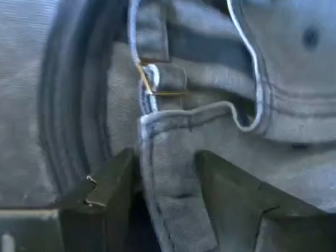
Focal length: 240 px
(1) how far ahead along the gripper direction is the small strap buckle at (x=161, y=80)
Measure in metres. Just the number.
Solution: 0.005
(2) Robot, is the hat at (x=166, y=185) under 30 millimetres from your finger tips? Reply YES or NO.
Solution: YES
